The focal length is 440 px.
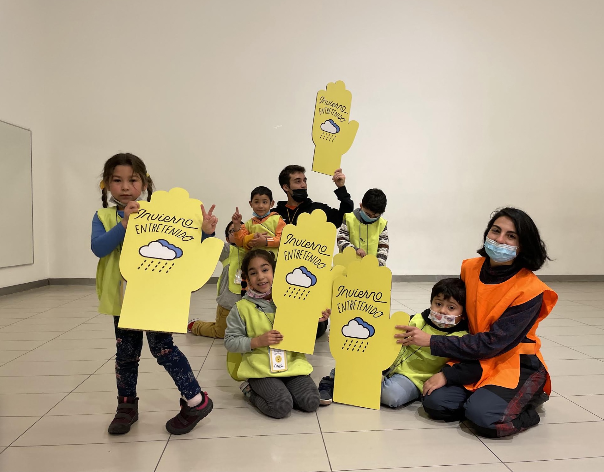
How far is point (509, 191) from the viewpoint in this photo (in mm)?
5836

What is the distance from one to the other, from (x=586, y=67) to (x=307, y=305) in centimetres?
591

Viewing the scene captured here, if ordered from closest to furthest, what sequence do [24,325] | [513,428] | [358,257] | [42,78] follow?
[513,428] < [358,257] < [24,325] < [42,78]

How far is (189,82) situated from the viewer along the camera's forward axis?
5.44 meters

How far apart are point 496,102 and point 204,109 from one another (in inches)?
148

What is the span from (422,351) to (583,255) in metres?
5.00

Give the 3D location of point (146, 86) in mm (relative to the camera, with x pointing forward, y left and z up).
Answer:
(5402, 1909, 1840)

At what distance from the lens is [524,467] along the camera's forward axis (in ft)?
5.06

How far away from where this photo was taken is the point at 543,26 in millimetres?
5766

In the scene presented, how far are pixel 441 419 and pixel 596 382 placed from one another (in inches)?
42.5

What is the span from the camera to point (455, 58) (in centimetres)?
570

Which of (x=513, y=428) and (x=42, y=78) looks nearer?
(x=513, y=428)

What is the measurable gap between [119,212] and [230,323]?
717 millimetres

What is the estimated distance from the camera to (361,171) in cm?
568

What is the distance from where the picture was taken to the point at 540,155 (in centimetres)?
582

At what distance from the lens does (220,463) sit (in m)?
1.57

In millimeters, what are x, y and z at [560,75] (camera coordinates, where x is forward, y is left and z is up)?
(5809, -3415, 2128)

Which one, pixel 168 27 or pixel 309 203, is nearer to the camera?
pixel 309 203

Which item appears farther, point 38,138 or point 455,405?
point 38,138

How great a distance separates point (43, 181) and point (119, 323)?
472 cm

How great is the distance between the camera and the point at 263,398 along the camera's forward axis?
1.96 metres

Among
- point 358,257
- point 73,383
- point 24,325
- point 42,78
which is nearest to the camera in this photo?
point 73,383

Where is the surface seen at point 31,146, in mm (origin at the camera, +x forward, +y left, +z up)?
(5195, 3196, 1059)
